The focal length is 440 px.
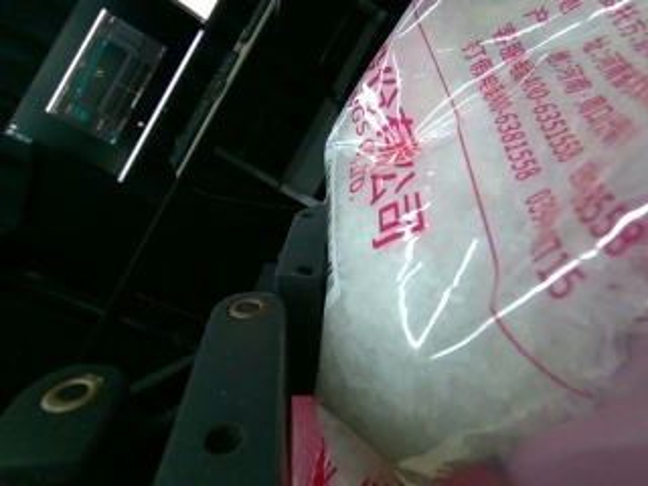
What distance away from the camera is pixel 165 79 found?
156.5 centimetres

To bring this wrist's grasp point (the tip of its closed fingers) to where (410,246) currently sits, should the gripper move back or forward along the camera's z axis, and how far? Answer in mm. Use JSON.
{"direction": "back", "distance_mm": 37}

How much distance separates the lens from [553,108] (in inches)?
2.75

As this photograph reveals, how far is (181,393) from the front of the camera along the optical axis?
73mm

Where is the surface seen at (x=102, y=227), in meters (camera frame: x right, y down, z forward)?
(-0.770, -0.053, 1.612)

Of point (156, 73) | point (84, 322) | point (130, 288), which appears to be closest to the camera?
point (130, 288)

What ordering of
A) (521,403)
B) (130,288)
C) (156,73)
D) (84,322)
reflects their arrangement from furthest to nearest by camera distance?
(156,73)
(84,322)
(130,288)
(521,403)

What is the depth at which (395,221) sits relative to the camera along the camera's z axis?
7.7 cm

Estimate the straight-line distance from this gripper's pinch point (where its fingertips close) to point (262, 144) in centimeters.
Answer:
173.3

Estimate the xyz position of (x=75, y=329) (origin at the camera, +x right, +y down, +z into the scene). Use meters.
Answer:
(-0.744, 0.260, 1.396)

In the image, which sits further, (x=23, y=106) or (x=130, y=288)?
(x=23, y=106)

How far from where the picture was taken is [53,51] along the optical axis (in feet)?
4.865

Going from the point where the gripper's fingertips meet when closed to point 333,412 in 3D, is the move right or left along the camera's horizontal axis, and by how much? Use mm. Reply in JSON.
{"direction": "left", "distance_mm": 18}

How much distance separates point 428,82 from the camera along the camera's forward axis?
90 millimetres

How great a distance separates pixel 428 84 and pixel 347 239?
0.038 meters

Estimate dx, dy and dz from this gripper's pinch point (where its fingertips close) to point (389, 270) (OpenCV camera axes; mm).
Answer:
(-9, 3, -36)

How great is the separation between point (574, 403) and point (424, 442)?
2.3 centimetres

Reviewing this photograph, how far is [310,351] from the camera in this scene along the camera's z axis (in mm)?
83

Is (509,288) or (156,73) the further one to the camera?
(156,73)

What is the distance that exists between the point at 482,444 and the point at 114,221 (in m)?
1.729

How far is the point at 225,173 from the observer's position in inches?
63.94

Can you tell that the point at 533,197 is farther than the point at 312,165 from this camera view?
No

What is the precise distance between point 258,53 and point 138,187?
70.9cm

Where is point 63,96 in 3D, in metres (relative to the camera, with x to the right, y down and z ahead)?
(-0.838, -0.477, 1.500)

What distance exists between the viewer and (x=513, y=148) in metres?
0.070

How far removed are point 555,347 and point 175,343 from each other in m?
1.764

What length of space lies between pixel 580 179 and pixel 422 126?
0.110 feet
